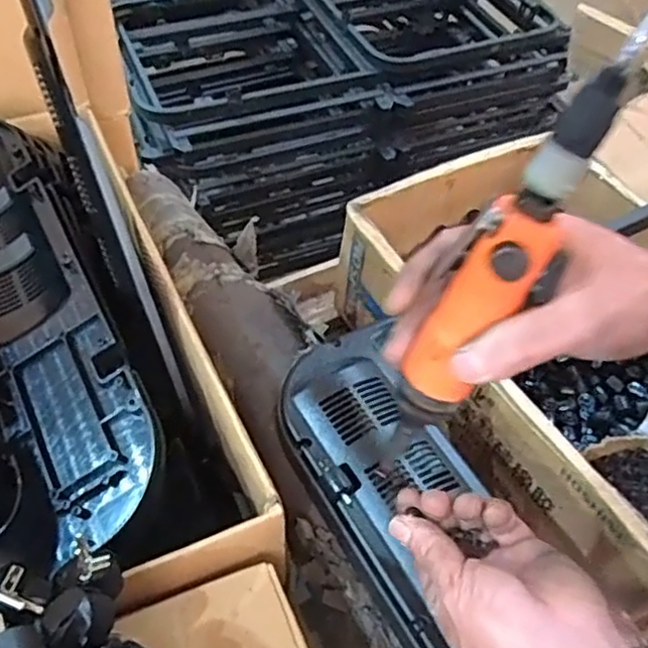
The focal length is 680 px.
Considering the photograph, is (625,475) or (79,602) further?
(625,475)

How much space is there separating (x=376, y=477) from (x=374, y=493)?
0.013 meters

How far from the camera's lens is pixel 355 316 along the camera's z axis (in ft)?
2.917

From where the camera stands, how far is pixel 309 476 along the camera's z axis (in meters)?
0.537

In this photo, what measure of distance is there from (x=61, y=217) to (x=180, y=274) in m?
0.153

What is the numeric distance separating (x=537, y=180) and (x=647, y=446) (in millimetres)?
544

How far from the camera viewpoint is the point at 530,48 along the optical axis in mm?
1629

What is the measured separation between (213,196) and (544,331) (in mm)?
1299

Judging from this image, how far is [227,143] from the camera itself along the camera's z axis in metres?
1.453

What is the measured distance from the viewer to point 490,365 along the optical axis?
0.353m

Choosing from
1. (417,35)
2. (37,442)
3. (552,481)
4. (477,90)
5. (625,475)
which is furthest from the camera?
(417,35)

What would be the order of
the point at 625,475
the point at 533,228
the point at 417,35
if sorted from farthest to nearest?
1. the point at 417,35
2. the point at 625,475
3. the point at 533,228

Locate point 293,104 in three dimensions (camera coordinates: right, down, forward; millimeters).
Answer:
(-67, -476, 1484)

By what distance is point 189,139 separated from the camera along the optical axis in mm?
1418

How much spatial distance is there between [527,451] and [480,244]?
1.247 feet

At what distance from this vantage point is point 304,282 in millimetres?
1022

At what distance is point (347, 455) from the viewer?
21.05 inches

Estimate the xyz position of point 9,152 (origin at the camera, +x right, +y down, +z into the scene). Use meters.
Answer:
(-0.306, -0.167, 0.649)

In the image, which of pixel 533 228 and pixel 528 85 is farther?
pixel 528 85

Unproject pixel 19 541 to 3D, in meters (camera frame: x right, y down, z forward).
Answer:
(-0.235, 0.168, 0.505)

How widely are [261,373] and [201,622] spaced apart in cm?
25.5

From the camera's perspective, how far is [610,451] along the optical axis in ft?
2.469

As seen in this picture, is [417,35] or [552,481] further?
[417,35]
